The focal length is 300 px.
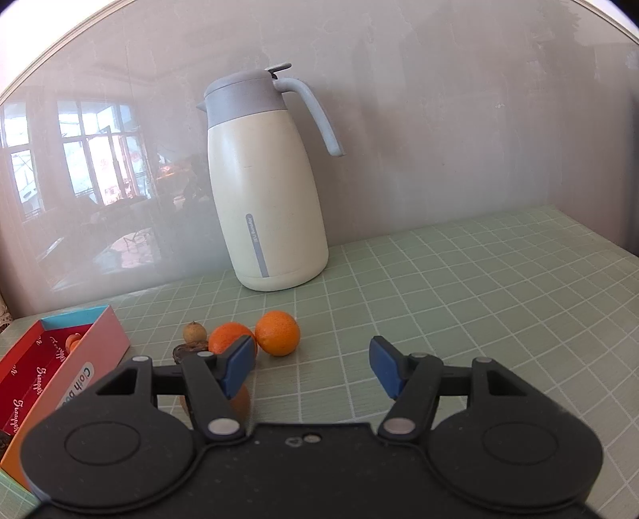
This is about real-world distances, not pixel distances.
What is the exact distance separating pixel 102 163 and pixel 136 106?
0.387 feet

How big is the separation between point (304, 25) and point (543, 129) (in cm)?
46.8

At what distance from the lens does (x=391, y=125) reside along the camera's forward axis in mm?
401

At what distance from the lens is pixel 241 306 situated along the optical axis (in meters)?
0.34

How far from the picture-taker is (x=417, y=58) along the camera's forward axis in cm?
35.5

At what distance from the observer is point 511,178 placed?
434 mm

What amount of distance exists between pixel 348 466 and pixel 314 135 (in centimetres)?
42.7

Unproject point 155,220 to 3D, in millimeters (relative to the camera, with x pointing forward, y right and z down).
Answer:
(446, -265, -87)

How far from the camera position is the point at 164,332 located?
1.058 ft

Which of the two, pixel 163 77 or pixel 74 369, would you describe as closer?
pixel 74 369

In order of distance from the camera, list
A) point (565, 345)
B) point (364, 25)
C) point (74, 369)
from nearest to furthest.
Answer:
point (565, 345) < point (74, 369) < point (364, 25)

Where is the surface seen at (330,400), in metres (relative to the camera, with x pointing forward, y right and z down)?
(0.198, 0.011, 0.091)

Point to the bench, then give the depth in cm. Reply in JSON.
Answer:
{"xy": [479, 287], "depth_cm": 27.8}

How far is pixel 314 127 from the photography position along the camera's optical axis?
0.40 metres

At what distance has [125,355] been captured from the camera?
11.31 inches

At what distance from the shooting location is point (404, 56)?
355 millimetres

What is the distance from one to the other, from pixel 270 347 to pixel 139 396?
177 millimetres

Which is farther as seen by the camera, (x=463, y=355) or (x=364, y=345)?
(x=364, y=345)
